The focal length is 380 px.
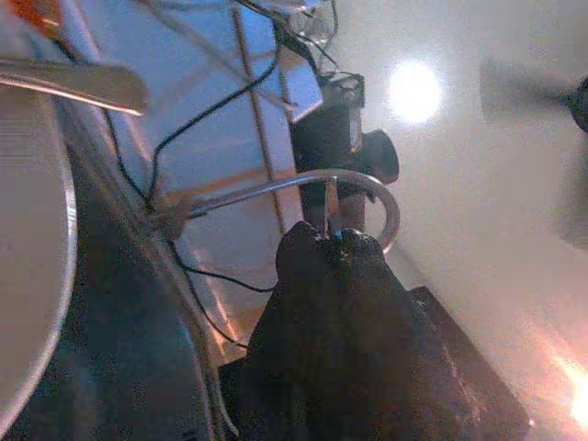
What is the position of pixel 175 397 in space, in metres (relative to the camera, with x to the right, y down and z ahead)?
(-0.171, 0.247, 0.520)

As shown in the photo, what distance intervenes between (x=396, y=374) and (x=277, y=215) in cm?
55.8

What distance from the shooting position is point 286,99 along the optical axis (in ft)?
1.512

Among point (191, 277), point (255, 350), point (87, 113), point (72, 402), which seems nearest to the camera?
point (255, 350)

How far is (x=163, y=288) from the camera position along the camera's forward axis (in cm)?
50.3

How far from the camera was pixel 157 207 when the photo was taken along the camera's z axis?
0.491 meters

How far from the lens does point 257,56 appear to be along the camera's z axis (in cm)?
42.4

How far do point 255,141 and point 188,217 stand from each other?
0.134 m

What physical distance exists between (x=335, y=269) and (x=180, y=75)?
1.343 feet

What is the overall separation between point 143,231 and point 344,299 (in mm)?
424

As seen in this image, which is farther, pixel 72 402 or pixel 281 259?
pixel 72 402

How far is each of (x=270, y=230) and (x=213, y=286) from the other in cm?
15.4

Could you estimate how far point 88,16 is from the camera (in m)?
0.359

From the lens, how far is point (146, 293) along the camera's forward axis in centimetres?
49.5

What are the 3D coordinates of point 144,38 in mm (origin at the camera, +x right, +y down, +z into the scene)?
(-160, -193, 386)

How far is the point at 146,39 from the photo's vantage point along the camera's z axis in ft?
1.271

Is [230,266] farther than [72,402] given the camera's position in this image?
Yes

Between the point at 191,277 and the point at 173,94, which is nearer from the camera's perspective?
the point at 173,94

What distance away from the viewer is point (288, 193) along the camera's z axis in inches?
22.96

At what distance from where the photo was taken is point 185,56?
0.406 meters

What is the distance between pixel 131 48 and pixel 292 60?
0.572 feet

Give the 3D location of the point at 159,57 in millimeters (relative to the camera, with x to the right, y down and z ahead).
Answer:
(-150, -179, 401)

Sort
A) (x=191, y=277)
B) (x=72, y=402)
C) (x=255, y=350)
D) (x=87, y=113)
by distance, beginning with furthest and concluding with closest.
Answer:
(x=191, y=277) → (x=72, y=402) → (x=87, y=113) → (x=255, y=350)
